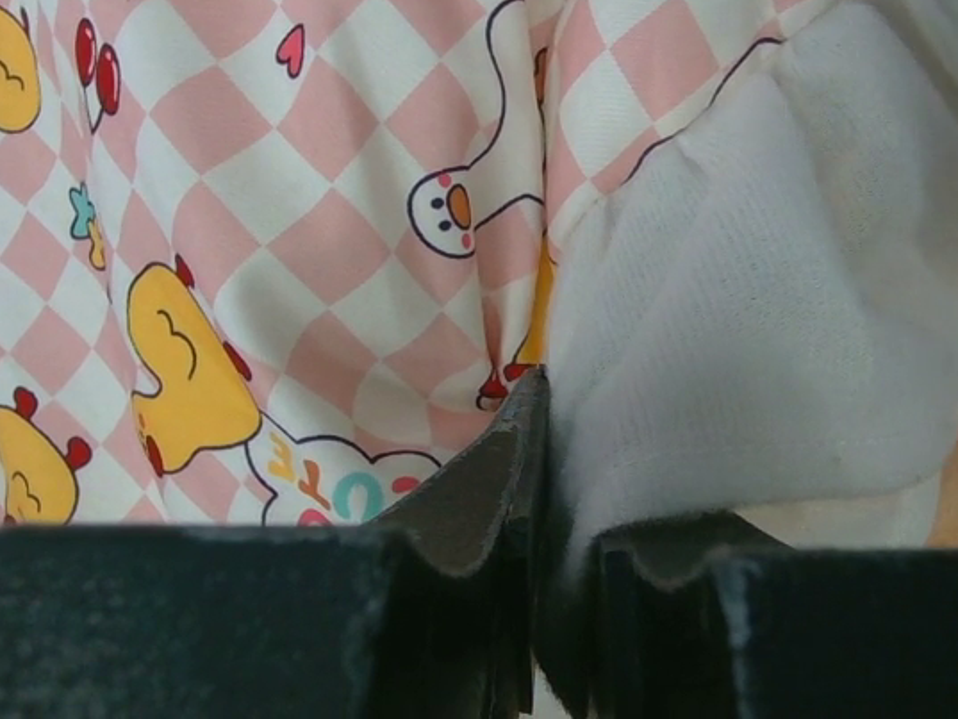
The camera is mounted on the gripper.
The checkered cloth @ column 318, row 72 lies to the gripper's left.
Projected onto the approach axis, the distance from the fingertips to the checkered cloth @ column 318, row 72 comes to 4.1 cm.
